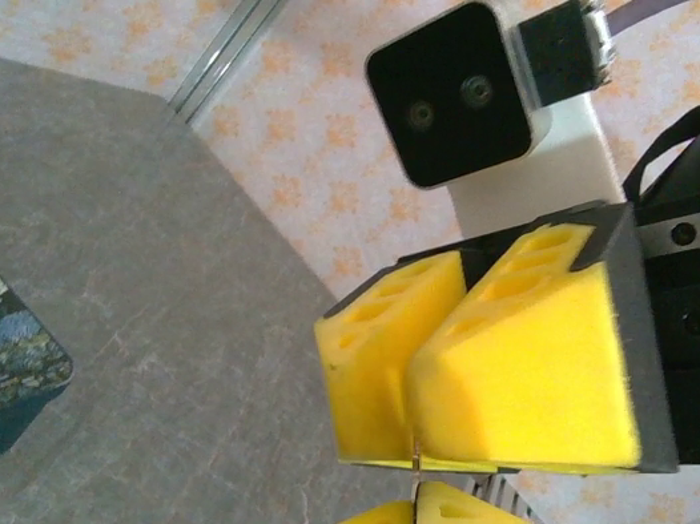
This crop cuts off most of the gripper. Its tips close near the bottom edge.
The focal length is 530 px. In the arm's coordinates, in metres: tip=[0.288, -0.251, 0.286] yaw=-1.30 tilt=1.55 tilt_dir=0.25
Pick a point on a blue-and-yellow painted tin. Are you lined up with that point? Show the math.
Blue-and-yellow painted tin: pixel (16, 359)
Spot straight below the gripper: (415, 514)
Error right in the picture ≈ -0.098 m
Error up in the picture ≈ 0.160 m
Picture right, in the arm's axes = (cos(yaw), sin(yaw)) = (cos(-1.30), sin(-1.30)) = (0.267, -0.964)
Picture up, in the arm's axes = (-sin(yaw), cos(yaw)) = (0.964, 0.267)
Move = error right × picture right + error up × picture up = -0.098 × (0.267, -0.964) + 0.160 × (0.964, 0.267) = (0.128, 0.137) m
Target = tip + move = (0.288, -0.251) + (0.128, 0.137) = (0.416, -0.114) m
Length of the move = √(0.128² + 0.137²) = 0.187 m
Lined up (within 0.02 m)? 0.187 ≥ 0.02, so no
